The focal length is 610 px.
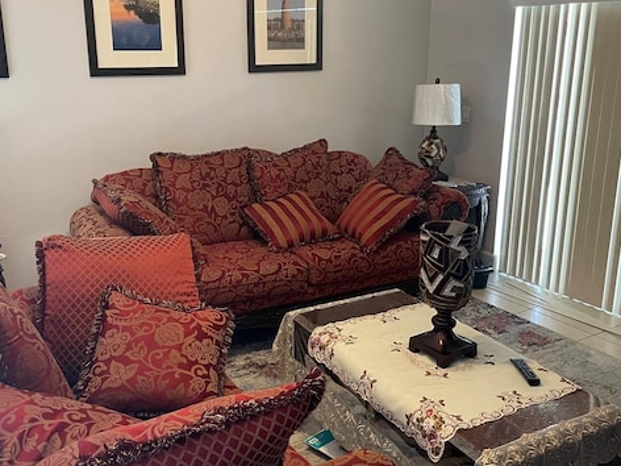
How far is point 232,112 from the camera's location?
4.02 meters

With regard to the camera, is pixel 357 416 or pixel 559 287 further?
pixel 559 287

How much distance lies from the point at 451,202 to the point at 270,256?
1170mm

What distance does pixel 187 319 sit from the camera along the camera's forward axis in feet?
6.28

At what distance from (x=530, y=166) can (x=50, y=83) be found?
3.00 metres

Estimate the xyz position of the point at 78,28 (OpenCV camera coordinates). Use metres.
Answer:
(-1.31, -1.16, 3.40)

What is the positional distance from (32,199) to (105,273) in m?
1.75

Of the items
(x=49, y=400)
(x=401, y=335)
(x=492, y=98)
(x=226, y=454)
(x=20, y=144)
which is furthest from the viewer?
(x=492, y=98)

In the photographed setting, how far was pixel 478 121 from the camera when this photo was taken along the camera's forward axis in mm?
4383

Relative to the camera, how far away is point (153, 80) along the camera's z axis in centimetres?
370

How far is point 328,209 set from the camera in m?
3.91

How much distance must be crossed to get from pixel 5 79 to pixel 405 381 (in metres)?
2.68

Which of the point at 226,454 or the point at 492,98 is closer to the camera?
the point at 226,454

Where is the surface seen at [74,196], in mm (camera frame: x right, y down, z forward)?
(-1417, -217, 3610)

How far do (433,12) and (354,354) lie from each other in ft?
10.9

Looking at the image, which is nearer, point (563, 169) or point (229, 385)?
point (229, 385)

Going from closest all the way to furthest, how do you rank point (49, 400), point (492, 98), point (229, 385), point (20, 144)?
point (49, 400) → point (229, 385) → point (20, 144) → point (492, 98)

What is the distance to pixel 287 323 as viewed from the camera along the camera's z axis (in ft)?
8.61

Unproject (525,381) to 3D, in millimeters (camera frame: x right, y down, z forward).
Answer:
(709, 488, 2043)

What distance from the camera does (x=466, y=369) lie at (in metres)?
2.12

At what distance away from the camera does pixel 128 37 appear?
11.6 ft

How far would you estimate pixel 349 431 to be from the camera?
227cm

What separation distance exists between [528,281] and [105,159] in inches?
113
